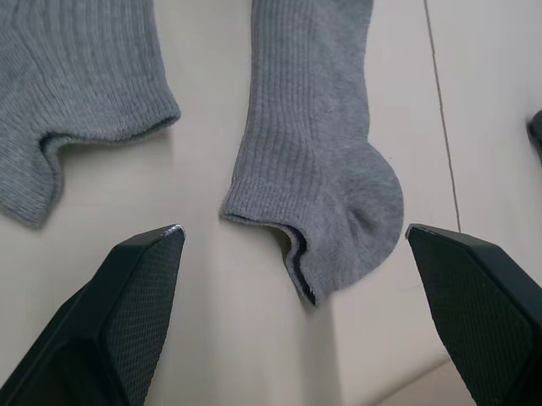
Question: Work out how far pixel (110, 55) is from pixel (100, 118).
A) 0.02 m B) 0.05 m C) 0.10 m D) 0.22 m
Answer: A)

Question: Does the gap between the lens and pixel (16, 49) exceed 0.04 m?
A) No B) Yes
Answer: B)

Question: Is pixel (226, 300) farther from the camera than pixel (345, 308), or is it the other way around?
A) pixel (226, 300) B) pixel (345, 308)
Answer: B)

Question: How far back from the lens is pixel (348, 85)?
A) 0.76 m B) 0.18 m C) 0.37 m
Answer: B)

